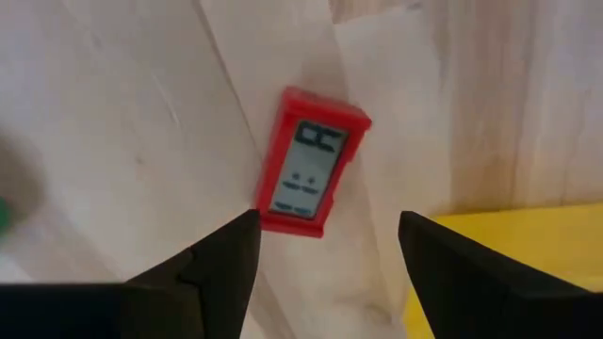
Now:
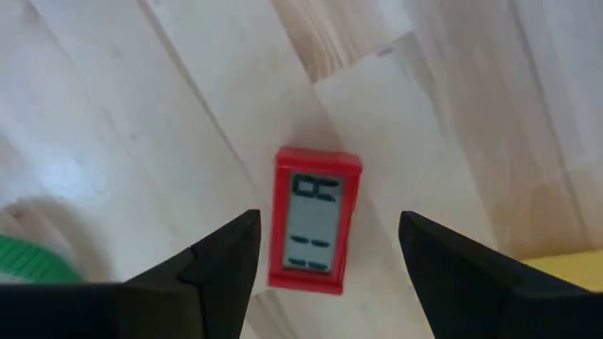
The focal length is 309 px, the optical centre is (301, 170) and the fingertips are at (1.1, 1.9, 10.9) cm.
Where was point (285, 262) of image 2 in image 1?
[272, 205]
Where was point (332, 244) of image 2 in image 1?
[320, 191]
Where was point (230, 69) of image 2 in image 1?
out of view
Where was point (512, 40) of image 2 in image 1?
[523, 21]
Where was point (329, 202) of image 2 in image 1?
[328, 152]
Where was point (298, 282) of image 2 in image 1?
[281, 225]
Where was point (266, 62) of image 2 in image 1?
out of view
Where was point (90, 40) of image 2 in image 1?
out of view
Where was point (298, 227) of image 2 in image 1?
[292, 173]
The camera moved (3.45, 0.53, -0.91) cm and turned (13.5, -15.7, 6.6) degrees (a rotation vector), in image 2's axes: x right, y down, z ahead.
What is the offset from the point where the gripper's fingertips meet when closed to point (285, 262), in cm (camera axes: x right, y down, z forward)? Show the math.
In image 1: (272, 205)
Lens distortion: small
Without the rotation = (272, 205) rotated by (-13.5, 15.7, -6.6) degrees = (367, 282)
Disparity in x = 367 - 285 = 82 px
Pixels from centre = 367 - 301 = 66 px
Depth = (focal length * move right - pixels from centre * move ahead) / disparity = (309 * 3.45 - 66 * (-0.91)) / 82 = (1066.05 - (-60.06)) / 82 = 1126.11 / 82 = 13.7 cm
Right of the camera = (x - centre x) * depth / focal length = (285 - 301) * 13.7 / 309 = -0.7 cm
Down from the camera = (y - centre y) * depth / focal length = (262 - 170) * 13.7 / 309 = 4.1 cm
From the fingertips = (right, down, depth) - fingertips = (-0.7, 4.1, 13.7) - (1.1, 1.9, 10.9) = (-1.8, 2.2, 2.8) cm
Is that point where the fingertips would close? no
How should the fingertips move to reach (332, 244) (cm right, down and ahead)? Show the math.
In image 1: (320, 191)
Lens distortion: small
Without the rotation = (320, 191) rotated by (-13.5, 15.7, -6.6) degrees = (419, 263)
Disparity in x = 419 - 332 = 87 px
Pixels from centre = 419 - 301 = 118 px
Depth = (focal length * move right - pixels from centre * move ahead) / disparity = (309 * 3.45 - 118 * (-0.91)) / 87 = (1066.05 - (-107.38)) / 87 = 1173.43 / 87 = 13.5 cm
Right of the camera = (x - centre x) * depth / focal length = (332 - 301) * 13.5 / 309 = 1.4 cm
Down from the camera = (y - centre y) * depth / focal length = (244 - 170) * 13.5 / 309 = 3.2 cm
From the fingertips = (right, down, depth) - fingertips = (1.4, 3.2, 13.5) - (1.1, 1.9, 10.9) = (0.3, 1.3, 2.6) cm
Is that point where the fingertips would close? no
